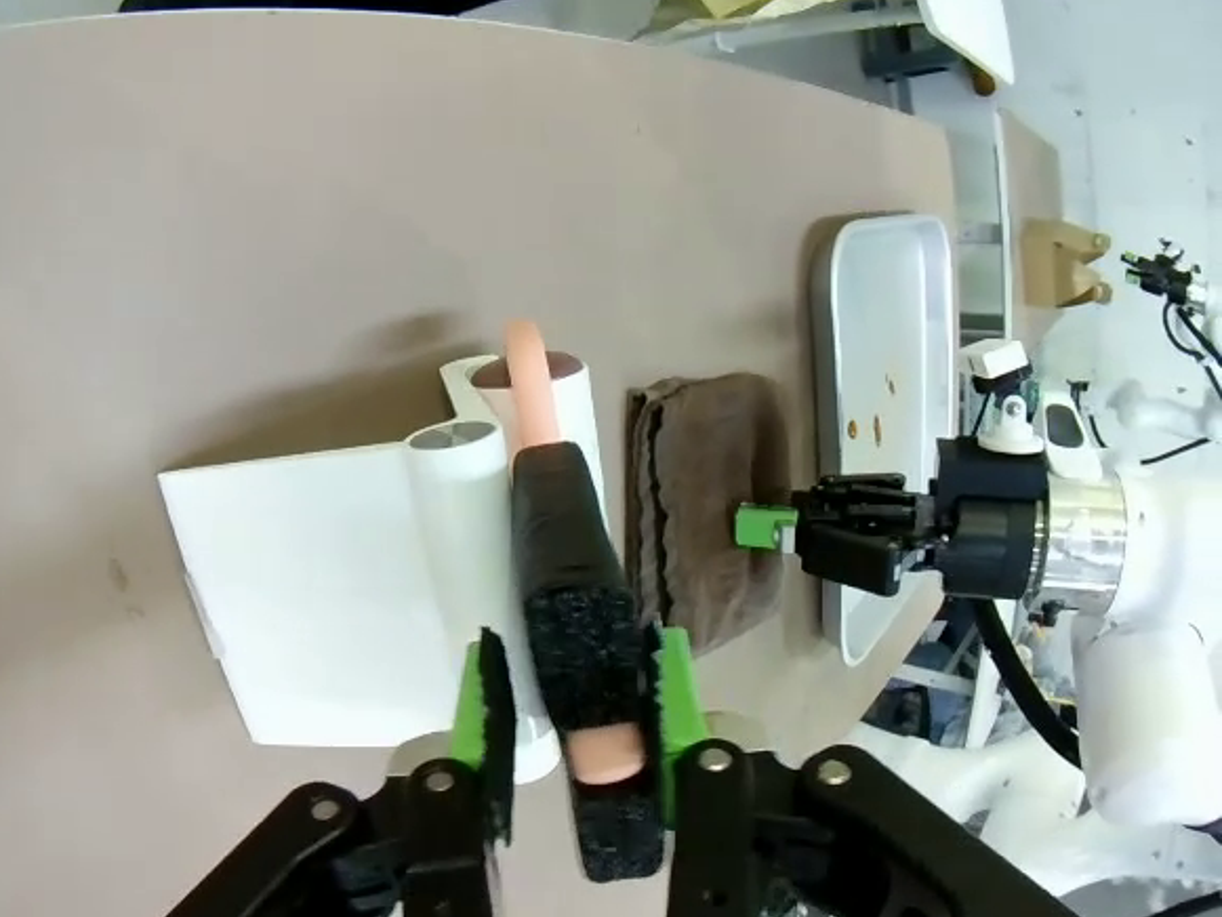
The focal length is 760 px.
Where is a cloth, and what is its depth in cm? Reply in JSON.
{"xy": [705, 436], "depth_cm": 40.8}
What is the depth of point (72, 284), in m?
0.182
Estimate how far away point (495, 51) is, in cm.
27.7
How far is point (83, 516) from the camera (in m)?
0.195
